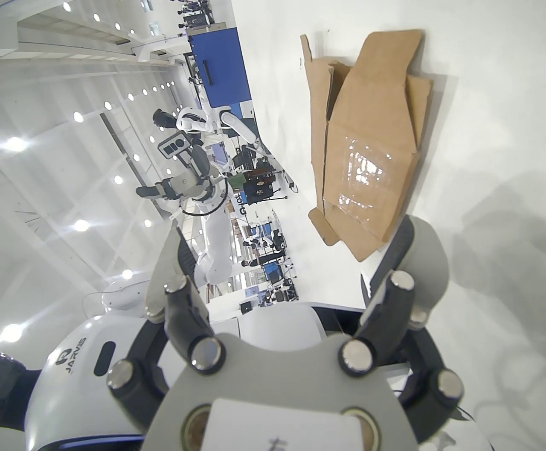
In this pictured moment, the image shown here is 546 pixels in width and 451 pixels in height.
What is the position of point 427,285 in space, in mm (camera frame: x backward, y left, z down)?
(-77, -55, 26)

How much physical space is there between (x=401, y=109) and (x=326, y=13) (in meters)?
0.13

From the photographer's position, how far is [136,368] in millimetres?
62

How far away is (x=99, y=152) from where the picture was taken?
197.98 inches

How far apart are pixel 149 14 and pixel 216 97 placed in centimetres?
627.8

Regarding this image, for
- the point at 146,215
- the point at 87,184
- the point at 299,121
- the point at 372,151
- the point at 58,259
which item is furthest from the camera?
the point at 146,215

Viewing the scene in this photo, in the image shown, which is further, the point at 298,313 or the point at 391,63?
the point at 298,313

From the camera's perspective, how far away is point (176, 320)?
0.226 feet

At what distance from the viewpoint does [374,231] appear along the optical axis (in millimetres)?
174

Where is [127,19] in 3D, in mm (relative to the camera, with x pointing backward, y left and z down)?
(-4867, 4052, -5180)

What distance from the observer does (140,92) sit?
580.9 cm

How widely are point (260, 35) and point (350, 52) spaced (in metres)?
0.31

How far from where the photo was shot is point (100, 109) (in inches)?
200.91

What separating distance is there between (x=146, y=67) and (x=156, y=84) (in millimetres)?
502

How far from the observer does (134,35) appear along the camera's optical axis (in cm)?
510.4

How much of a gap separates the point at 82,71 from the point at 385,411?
7.61 meters

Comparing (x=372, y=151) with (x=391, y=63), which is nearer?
(x=391, y=63)

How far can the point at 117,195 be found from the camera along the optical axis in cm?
533.6

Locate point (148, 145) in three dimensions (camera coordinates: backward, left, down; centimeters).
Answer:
(-615.7, 407.3, -219.0)

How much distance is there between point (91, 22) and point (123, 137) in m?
2.71

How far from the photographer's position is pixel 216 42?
3.839 feet

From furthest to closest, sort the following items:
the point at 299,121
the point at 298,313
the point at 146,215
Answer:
the point at 146,215 → the point at 298,313 → the point at 299,121

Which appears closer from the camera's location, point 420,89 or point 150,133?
point 420,89
